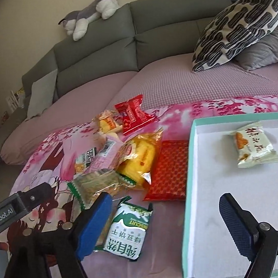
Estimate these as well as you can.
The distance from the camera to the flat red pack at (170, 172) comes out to 21.0 cm.
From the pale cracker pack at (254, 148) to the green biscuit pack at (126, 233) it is 19.5 cm.
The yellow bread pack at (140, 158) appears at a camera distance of 21.9 cm.
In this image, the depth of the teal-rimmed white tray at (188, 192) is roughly 15.9 cm.
